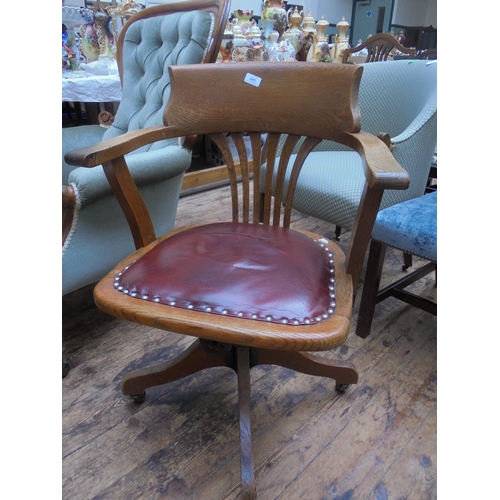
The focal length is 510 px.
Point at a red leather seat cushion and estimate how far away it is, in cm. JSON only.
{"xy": [237, 273], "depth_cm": 90.6}
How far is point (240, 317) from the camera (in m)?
0.83
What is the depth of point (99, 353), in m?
1.28
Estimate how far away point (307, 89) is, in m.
1.05
